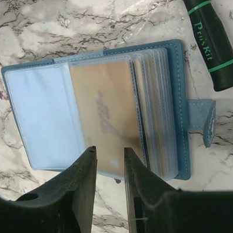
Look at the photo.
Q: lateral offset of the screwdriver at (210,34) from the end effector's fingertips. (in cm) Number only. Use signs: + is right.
5.6
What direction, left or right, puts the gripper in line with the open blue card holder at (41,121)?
left
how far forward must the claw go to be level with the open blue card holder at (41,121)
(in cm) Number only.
5.0
